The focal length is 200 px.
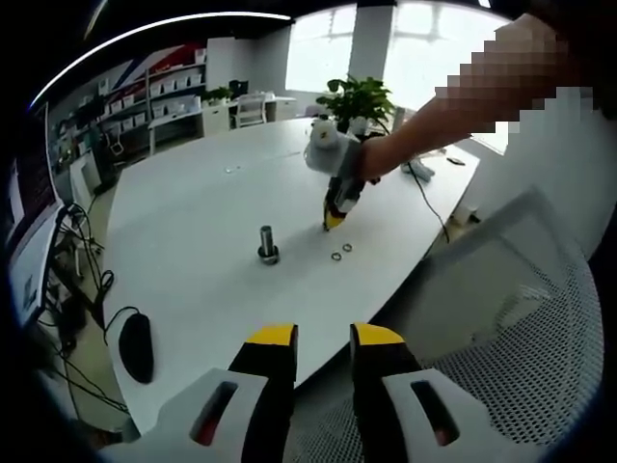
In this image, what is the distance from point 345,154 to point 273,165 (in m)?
0.441

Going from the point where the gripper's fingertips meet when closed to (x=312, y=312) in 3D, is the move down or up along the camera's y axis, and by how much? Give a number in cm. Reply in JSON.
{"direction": "down", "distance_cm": 6.6}

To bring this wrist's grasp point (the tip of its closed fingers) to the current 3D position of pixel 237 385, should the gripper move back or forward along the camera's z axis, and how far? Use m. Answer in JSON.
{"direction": "back", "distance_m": 0.074}

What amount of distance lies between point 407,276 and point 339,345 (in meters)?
0.185

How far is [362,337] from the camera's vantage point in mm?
92

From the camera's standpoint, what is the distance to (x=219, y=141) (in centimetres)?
88.0

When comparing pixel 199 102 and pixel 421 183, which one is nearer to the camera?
pixel 421 183

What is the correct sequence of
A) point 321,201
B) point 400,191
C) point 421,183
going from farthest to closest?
point 421,183 > point 400,191 > point 321,201

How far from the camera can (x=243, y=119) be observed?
2993 mm

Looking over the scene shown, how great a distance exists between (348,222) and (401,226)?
13.2 cm

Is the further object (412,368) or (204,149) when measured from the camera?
(204,149)

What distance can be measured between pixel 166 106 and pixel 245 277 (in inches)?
229.31

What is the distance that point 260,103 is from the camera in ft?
9.648

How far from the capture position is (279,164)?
66.2cm

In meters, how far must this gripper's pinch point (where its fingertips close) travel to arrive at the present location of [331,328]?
0.169

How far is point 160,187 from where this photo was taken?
0.525 metres

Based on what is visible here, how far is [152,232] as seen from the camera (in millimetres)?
370

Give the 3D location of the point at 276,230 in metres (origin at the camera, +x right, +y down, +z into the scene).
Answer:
(-0.088, -0.007, 0.416)

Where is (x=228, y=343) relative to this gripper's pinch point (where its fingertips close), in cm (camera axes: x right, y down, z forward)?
(-12.3, 10.2, 10.8)

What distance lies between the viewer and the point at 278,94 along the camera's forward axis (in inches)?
149.51

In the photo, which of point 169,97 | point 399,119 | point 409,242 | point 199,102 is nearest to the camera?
point 409,242

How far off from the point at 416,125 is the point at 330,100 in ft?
2.859

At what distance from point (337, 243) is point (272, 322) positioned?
0.200m

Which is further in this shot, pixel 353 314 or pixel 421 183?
pixel 421 183

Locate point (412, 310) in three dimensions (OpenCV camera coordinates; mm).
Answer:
(159, 131, 305)

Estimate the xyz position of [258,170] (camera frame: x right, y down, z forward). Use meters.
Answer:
(-0.195, -0.206, 0.621)

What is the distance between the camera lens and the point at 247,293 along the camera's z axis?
0.299 metres
